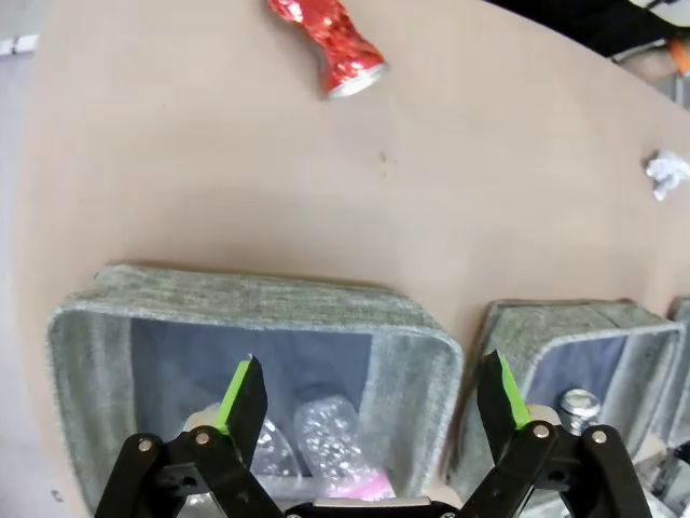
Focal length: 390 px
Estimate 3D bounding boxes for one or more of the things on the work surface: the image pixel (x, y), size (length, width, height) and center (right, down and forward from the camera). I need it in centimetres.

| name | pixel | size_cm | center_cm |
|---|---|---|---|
| gray fabric storage bin | [410, 392] | [29.3, 19.3, 9.0] | [-7.5, 11.1, 27.6] |

